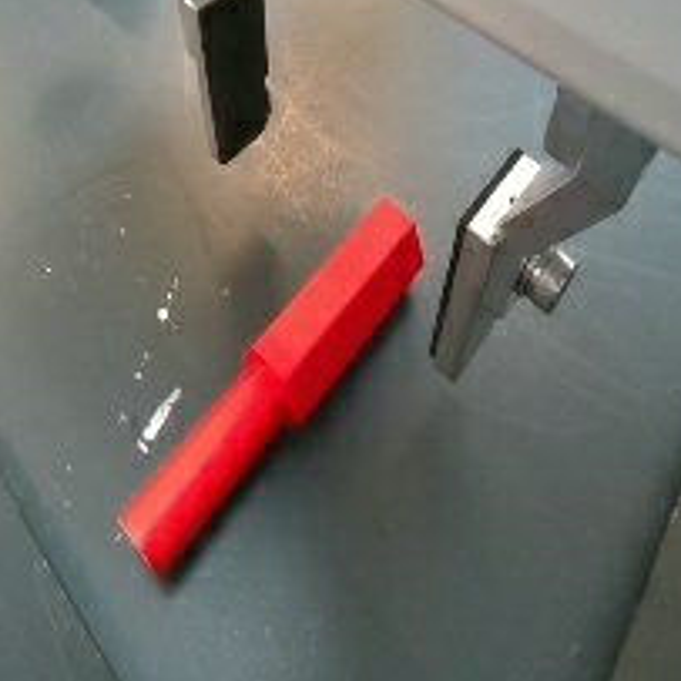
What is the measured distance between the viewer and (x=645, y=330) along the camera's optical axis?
0.165m

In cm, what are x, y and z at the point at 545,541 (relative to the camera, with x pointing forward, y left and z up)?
(13.7, -5.2, -3.9)

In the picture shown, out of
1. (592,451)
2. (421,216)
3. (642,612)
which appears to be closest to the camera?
(642,612)

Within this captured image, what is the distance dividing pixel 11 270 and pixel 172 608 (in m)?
0.106

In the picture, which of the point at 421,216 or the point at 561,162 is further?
the point at 421,216

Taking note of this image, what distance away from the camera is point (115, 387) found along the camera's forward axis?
15.2cm

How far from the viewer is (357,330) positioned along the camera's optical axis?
14.5cm

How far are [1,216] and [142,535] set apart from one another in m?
0.118

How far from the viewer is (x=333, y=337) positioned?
0.460 ft

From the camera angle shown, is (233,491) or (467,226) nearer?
(467,226)

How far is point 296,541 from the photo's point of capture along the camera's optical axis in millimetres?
135

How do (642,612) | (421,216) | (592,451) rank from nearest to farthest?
1. (642,612)
2. (592,451)
3. (421,216)

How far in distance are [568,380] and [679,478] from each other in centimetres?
3.3

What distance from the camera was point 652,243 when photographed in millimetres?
180

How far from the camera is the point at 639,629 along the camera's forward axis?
120 millimetres

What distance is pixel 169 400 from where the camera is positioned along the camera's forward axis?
15.0cm

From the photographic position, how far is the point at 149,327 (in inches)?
6.33

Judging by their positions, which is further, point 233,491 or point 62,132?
point 62,132

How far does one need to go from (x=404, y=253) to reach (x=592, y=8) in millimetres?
94

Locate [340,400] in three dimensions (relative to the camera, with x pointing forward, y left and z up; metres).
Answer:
(0.152, 0.000, -0.013)

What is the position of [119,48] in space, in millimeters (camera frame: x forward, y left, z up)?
(219, 96, 95)

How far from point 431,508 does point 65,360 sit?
0.113 metres

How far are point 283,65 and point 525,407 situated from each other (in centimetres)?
14.1
